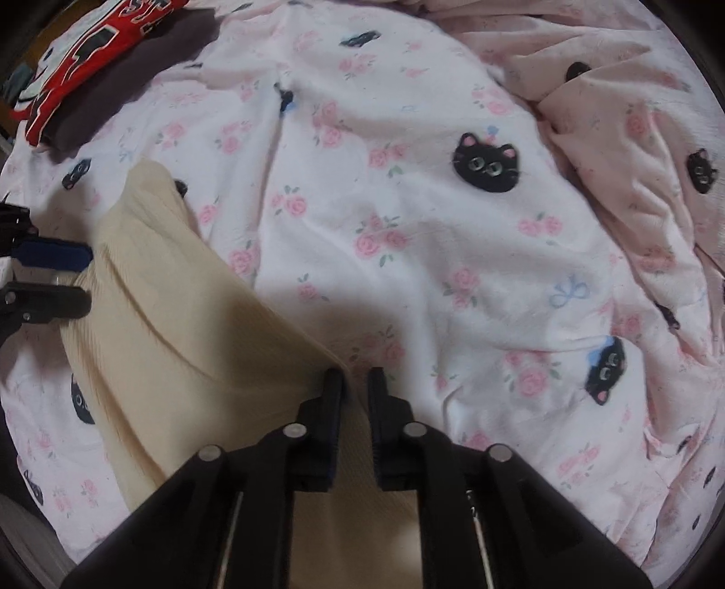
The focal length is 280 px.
[request] In this image, is pixel x=202, y=437 over 9.5 inches away from the camera?
[reply] no
[request] Tell me the distance from the viewpoint to pixel x=555, y=169. I need it in inches.
[reply] 4.3 inches
[request] What's the distance from my viewpoint to pixel x=229, y=254 (inches)?
[reply] 5.6 inches
[request] Report the depth difference of pixel x=391, y=260 with respect to pixel x=310, y=435. I need it in inches.
[reply] 1.8 inches
[request] Give me the depth of pixel x=189, y=326. I need it in inches.
[reply] 4.4 inches
